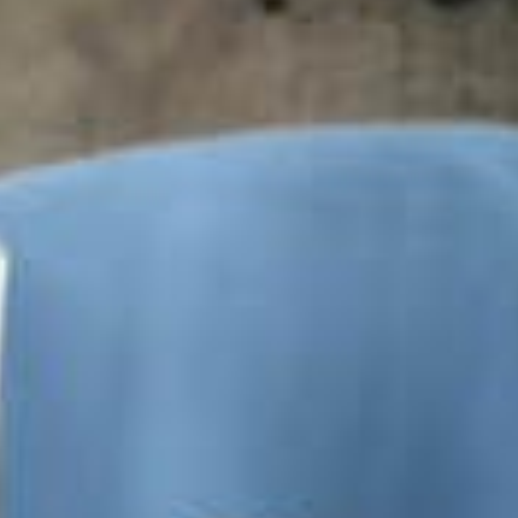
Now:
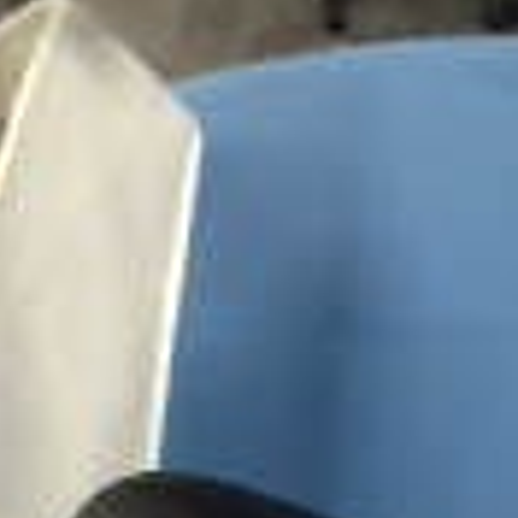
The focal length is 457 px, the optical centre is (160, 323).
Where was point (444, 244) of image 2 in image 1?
[215, 451]
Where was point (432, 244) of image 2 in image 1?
[203, 449]
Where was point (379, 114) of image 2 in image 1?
[169, 272]
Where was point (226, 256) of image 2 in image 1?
[30, 412]
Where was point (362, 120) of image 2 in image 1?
[151, 277]
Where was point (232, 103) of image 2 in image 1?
[39, 229]
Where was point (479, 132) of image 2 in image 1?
[275, 313]
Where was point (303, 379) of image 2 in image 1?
out of view
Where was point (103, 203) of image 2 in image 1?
out of view
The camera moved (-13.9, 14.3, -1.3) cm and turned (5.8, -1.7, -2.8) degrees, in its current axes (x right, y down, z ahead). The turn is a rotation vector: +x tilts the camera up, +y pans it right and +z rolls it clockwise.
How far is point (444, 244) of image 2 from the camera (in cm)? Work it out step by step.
Same point in image 1: (215, 451)
Lens distortion: too large to triangulate
Estimated depth ≈ 24.6 cm
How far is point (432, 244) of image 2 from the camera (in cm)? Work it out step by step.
Same point in image 1: (203, 449)
Lens distortion: too large to triangulate
Estimated depth ≈ 25.0 cm
